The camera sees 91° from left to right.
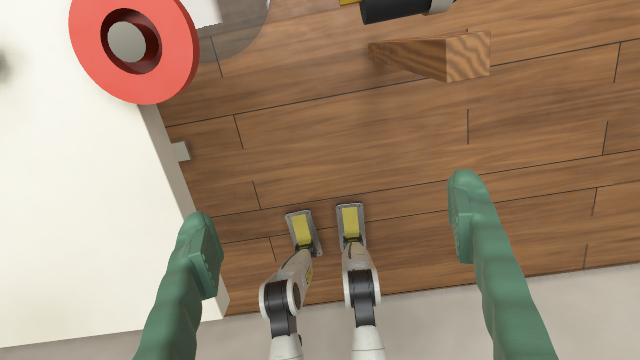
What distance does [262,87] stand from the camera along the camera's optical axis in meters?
1.10

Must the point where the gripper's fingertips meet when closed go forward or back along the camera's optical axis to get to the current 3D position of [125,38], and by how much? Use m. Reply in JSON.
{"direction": "forward", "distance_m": 0.127}

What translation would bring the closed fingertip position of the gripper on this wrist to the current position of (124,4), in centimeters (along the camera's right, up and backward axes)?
(-18.9, 18.5, -12.3)

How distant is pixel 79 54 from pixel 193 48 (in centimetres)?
11.5

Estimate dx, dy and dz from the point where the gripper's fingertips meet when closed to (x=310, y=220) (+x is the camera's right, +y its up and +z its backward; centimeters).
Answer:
(-4.3, -14.2, -109.8)

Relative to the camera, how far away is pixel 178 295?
0.12 meters

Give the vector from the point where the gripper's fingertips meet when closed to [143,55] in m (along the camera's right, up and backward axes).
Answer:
(-0.176, 0.141, -0.133)

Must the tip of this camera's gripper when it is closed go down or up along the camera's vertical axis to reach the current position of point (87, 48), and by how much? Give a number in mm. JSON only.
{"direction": "up", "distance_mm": 150}

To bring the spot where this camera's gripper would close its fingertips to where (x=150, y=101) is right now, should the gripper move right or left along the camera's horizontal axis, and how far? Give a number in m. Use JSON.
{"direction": "left", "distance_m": 0.183}

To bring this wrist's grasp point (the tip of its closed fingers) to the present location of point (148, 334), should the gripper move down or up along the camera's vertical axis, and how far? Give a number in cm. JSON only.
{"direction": "down", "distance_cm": 2.9}

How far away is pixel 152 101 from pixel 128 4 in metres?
0.09

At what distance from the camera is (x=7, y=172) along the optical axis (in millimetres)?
388

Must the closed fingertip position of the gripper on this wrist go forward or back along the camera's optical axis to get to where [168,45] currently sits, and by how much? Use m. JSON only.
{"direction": "forward", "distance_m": 0.136}

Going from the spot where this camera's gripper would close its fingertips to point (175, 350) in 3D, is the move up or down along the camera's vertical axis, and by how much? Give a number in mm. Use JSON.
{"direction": "down", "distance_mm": 34}

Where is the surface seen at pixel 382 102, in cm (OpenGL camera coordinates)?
(21.8, 27.1, -111.2)

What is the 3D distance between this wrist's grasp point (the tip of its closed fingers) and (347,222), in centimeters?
109.6

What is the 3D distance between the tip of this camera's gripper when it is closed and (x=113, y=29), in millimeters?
286

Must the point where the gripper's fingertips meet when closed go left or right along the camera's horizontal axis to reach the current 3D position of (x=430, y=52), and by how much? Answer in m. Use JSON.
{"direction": "right", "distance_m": 0.140}

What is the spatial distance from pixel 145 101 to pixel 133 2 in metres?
0.09

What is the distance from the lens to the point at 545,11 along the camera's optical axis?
3.265 ft
